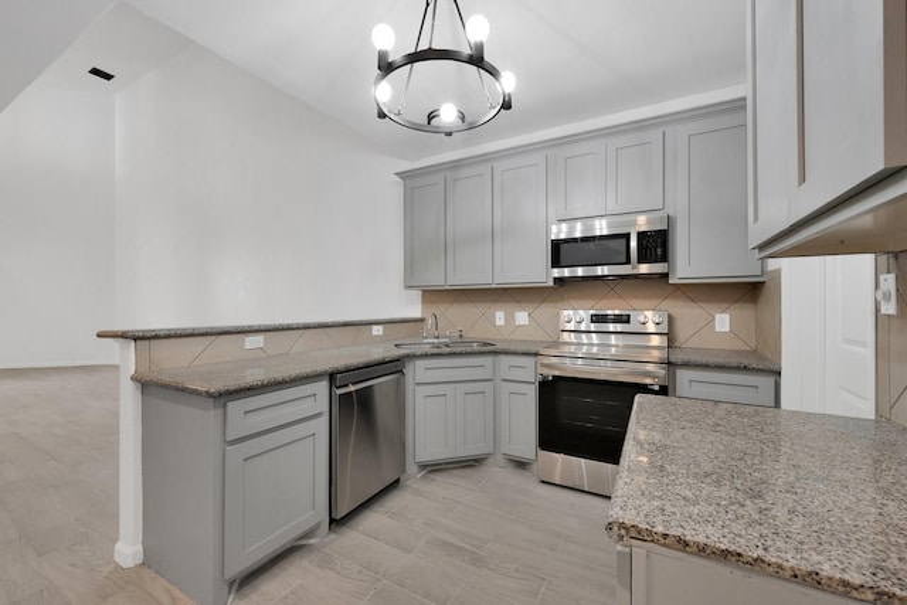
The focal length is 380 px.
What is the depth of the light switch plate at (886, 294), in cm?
99.5
